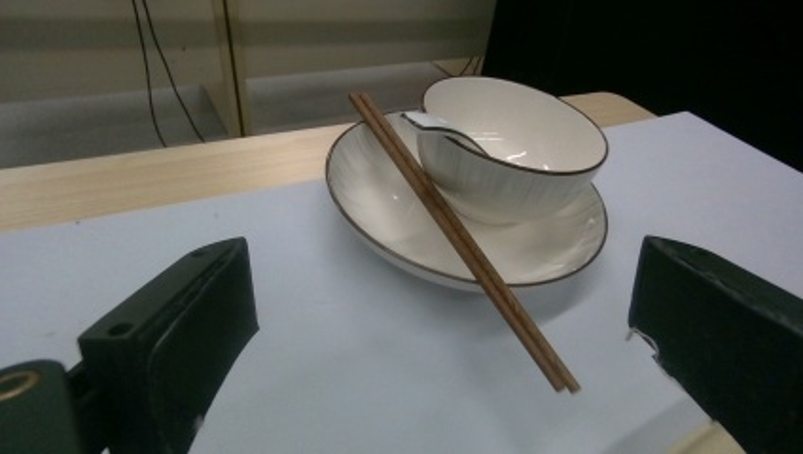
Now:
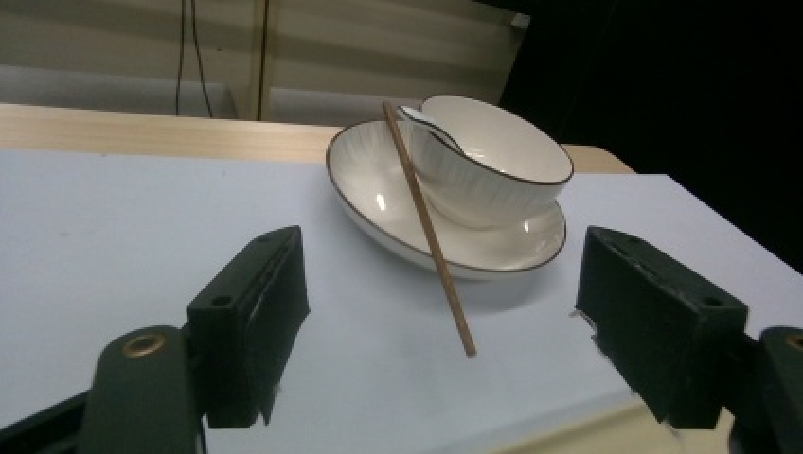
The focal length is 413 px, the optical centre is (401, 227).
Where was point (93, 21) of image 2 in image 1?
[45, 42]
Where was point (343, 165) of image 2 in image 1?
[345, 179]
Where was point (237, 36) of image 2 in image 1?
[200, 31]
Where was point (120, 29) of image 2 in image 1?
[75, 46]
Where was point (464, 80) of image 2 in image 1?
[445, 34]
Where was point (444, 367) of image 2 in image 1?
[505, 406]
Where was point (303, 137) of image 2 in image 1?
[295, 145]
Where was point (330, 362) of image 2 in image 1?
[379, 429]
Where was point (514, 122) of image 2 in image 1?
[527, 94]
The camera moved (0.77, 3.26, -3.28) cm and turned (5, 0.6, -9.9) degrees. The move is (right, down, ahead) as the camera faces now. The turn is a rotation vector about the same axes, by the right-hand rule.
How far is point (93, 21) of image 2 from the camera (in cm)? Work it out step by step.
Match in image 1: (45, 42)
Lens distortion: small
With the camera's turn undone = (45, 42) rotated by (-5, -0.6, 9.9) degrees = (85, 26)
Parallax in x = 85 - 93 = -8 px, too small to triangulate
Depth by eye ≈ 108.6 cm
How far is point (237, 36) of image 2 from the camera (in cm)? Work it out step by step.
Match in image 1: (200, 31)
Lens distortion: small
With the camera's turn undone = (200, 31) rotated by (-5, -0.6, 9.9) degrees = (235, 42)
Parallax in y = 42 - 36 = 6 px, too small to triangulate
Depth by eye ≈ 125.5 cm
